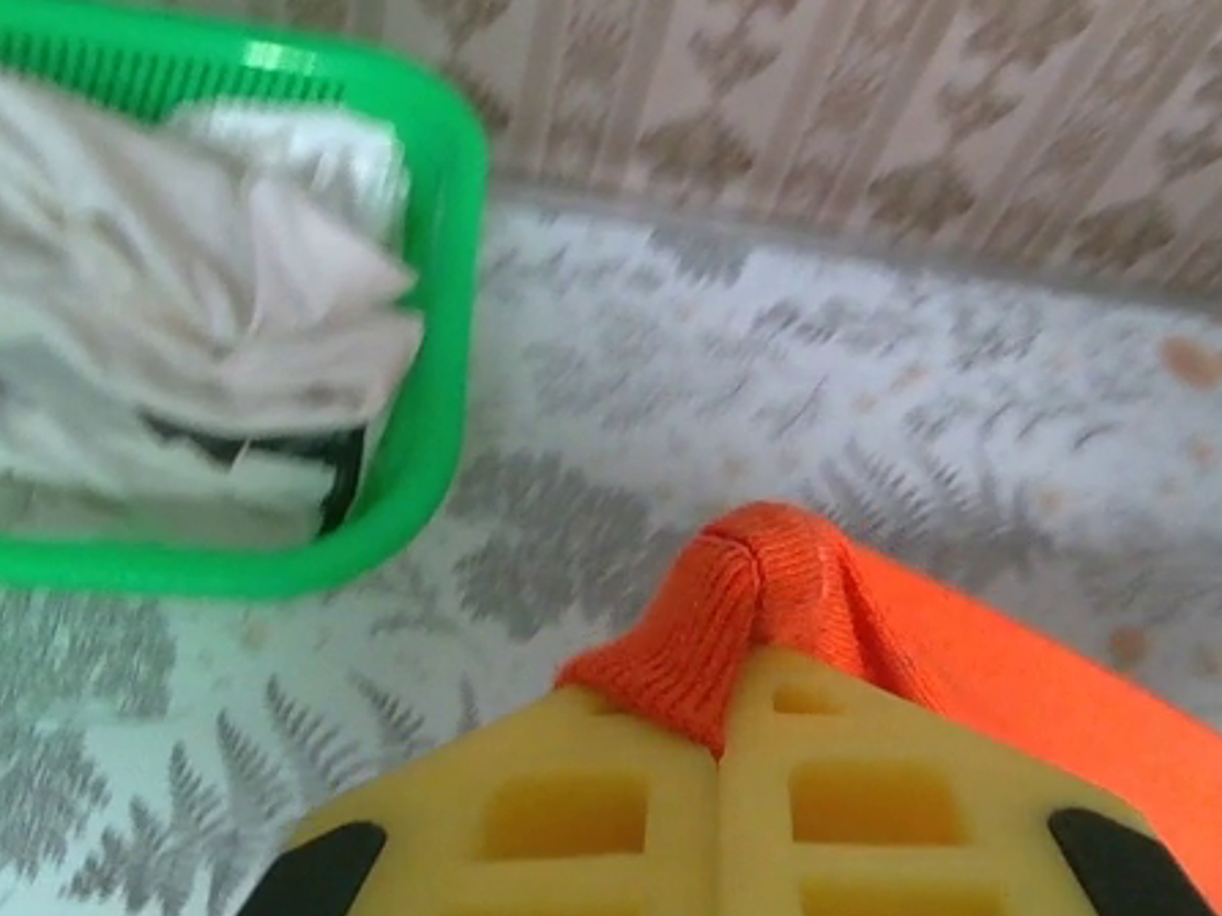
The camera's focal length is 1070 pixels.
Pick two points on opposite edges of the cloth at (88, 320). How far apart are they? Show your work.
Physical size ≈ 13.5 cm
Opposite edges: (56, 486), (127, 121)
Size in the image = √((127 − 56)² + (486 − 121)²) = 372 px
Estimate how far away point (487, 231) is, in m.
0.57
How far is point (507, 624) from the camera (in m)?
0.44
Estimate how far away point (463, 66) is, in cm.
56.4
